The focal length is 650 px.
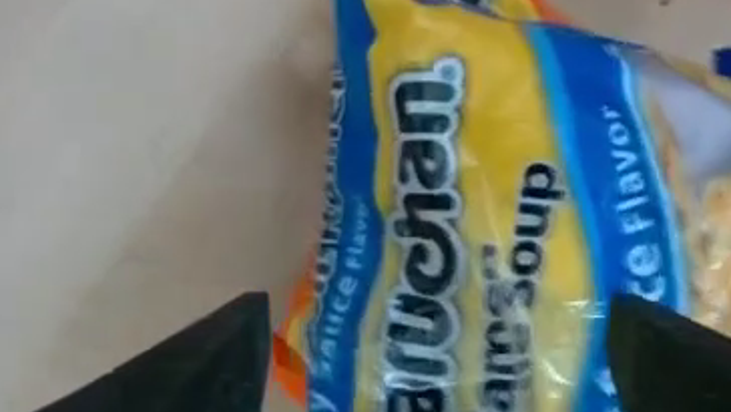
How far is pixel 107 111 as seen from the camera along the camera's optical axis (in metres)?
0.167

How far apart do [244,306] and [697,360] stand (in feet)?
0.207

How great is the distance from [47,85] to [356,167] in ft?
0.304

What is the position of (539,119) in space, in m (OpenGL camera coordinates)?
(0.030, 0.015, -0.114)

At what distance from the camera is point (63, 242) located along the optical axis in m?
0.164

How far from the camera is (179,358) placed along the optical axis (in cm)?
7.9

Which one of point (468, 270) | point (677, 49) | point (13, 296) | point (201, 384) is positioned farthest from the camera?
point (677, 49)

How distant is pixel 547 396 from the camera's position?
0.379 feet

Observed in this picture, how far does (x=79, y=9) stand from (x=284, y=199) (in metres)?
0.071

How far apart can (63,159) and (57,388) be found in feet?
0.189

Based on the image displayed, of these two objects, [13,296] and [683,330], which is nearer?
[683,330]

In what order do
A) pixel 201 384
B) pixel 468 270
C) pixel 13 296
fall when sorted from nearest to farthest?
pixel 201 384, pixel 468 270, pixel 13 296

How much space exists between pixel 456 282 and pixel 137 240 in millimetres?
94

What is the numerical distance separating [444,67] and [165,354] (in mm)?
66

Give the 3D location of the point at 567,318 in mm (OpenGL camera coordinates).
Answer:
(36, -20, -116)

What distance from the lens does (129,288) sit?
0.169m

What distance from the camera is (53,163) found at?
0.537ft

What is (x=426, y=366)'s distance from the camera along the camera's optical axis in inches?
4.39

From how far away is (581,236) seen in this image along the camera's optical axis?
11.5cm

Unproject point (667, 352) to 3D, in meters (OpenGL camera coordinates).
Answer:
(0.040, -0.020, -0.086)

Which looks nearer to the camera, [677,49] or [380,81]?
[380,81]

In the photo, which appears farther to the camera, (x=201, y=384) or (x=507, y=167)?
(x=507, y=167)

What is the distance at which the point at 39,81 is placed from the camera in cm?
16.3
